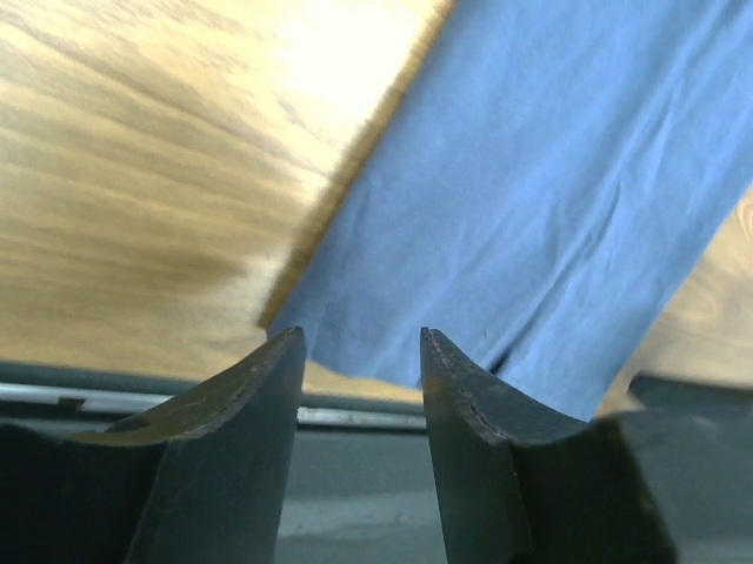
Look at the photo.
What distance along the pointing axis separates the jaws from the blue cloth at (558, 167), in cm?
10.3
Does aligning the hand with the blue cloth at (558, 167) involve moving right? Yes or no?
Yes.
